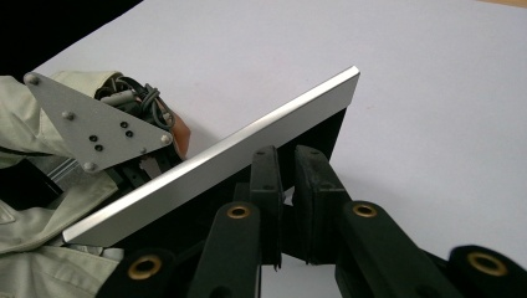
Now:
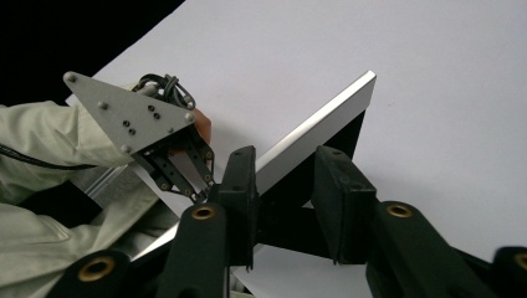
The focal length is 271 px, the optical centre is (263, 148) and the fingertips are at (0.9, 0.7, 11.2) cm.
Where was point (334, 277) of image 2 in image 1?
[305, 277]
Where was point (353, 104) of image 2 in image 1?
[333, 99]
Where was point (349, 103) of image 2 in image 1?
[329, 97]
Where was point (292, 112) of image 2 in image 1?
[271, 107]
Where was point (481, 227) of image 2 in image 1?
[445, 232]
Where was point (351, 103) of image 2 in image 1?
[330, 97]
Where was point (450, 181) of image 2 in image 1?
[420, 187]
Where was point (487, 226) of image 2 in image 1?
[451, 231]
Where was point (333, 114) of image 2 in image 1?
[309, 106]
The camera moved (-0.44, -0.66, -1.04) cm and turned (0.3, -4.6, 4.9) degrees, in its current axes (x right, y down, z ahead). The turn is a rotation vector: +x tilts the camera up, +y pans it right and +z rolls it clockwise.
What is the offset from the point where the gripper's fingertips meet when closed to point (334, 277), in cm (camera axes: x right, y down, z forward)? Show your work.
Same point in image 1: (305, 277)
Lens distortion: small
With the camera's turn undone = (305, 277) rotated by (-0.3, 4.6, -4.9) degrees = (339, 276)
Disparity in x = 339 − 334 = 5 px, too small to triangulate
Depth ≈ 24.1 cm
Right of the camera ≈ 6.4 cm
Down from the camera ≈ 11.6 cm
From the fingertips = (right, down, depth) − fingertips = (6.4, 11.6, 24.1) − (0.9, 0.7, 11.2) = (5.5, 10.9, 12.9) cm
If I closed now, would that point be between the fingertips? no
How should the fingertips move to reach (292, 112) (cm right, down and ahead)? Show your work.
Same point in image 1: (271, 107)
Lens distortion: small
With the camera's turn undone = (271, 107) rotated by (-0.3, 4.6, -4.9) degrees = (289, 107)
Disparity in y = 107 − 112 = -5 px, too small to triangulate
Depth ≈ 36.1 cm
Right of the camera = (x − centre x) × depth / focal length = (292 − 263) × 36.1 / 271 = 3.9 cm
Down from the camera = (y − centre y) × depth / focal length = (112 − 148) × 36.1 / 271 = -4.8 cm
From the fingertips = (right, down, depth) − fingertips = (3.9, -4.8, 36.1) − (0.9, 0.7, 11.2) = (3.0, -5.5, 24.9) cm
If I closed now, would that point be between the fingertips? no
